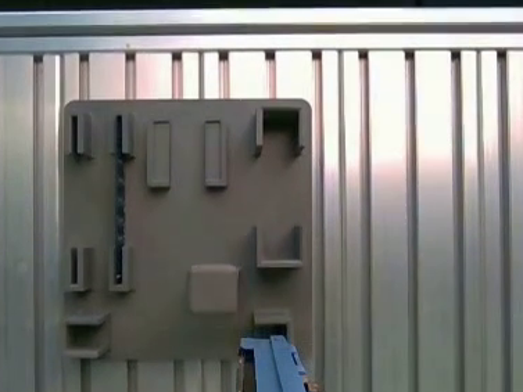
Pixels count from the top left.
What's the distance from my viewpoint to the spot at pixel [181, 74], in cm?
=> It's roughly 47.4 centimetres from the lens.
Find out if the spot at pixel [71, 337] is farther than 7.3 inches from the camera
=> Yes
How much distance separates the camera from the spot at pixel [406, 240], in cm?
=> Looks like 46.6 centimetres.
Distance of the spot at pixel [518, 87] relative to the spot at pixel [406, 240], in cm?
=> It comes to 16.2 centimetres.
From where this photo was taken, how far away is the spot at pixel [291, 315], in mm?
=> The depth is 450 millimetres.
